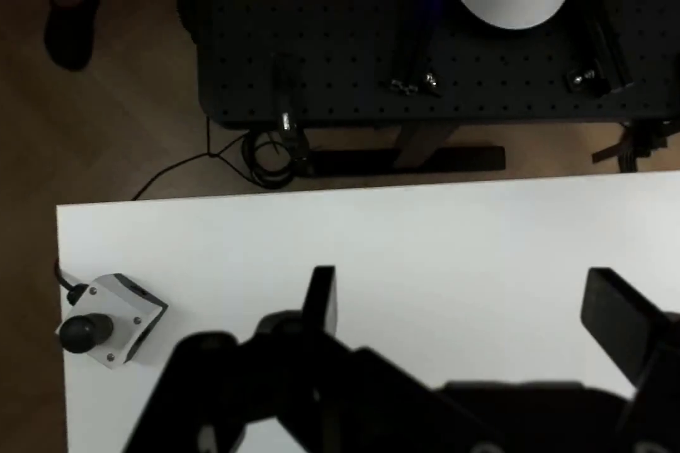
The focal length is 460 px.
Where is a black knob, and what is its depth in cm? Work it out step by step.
Pixel: (84, 332)
Endpoints: (83, 316), (89, 350)
Span in the image = sqrt((89 - 83)**2 + (350 - 316)**2) = 35 px
Real span ~ 3.5 cm
Depth = focal length * real span / span in the image = 460 * 3.5 / 35 = 46.0 cm
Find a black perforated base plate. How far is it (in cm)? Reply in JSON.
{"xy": [501, 68], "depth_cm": 56.4}
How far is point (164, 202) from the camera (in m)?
0.560
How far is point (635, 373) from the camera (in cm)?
13.0
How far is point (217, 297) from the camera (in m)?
0.566
